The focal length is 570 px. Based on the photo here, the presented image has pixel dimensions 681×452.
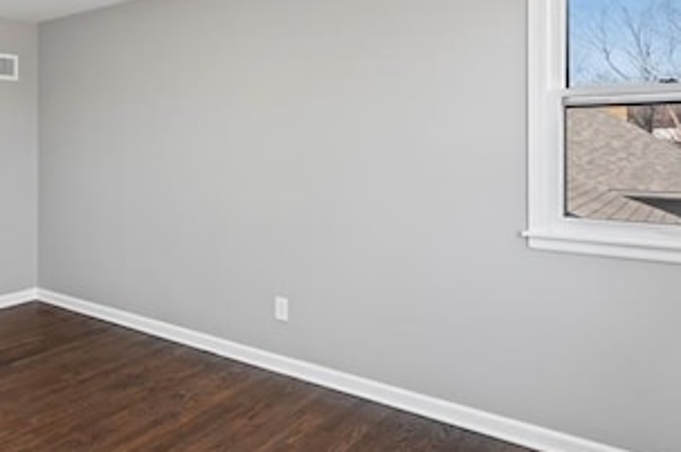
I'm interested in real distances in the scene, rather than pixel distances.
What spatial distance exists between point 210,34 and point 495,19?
176cm

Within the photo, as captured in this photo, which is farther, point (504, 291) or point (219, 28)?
point (219, 28)

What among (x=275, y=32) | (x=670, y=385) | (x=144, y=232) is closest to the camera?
(x=670, y=385)

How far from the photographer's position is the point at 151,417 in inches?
113

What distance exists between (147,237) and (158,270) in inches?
10.2

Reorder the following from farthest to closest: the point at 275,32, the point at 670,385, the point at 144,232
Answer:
the point at 144,232, the point at 275,32, the point at 670,385

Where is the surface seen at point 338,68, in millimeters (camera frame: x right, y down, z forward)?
(-33, -890, 3214)

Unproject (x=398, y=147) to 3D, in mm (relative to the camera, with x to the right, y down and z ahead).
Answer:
(267, -426, 3110)

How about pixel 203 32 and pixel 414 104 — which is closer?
pixel 414 104

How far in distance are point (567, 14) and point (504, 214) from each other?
93 centimetres

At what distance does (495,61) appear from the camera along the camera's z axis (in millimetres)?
2861

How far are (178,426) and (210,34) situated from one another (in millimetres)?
2367

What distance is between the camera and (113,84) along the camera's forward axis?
13.2ft

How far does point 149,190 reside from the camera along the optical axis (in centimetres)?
397

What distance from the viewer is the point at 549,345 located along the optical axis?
2.93 m

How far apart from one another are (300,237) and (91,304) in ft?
6.63

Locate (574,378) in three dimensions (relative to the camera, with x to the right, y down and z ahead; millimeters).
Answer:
(933, 619, 2895)

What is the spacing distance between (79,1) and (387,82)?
2.41m

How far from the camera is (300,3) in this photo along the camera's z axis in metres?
3.27

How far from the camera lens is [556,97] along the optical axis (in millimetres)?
2792

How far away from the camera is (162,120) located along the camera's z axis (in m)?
3.86

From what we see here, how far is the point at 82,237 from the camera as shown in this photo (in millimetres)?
4336

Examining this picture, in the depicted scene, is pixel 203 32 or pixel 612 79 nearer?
pixel 612 79
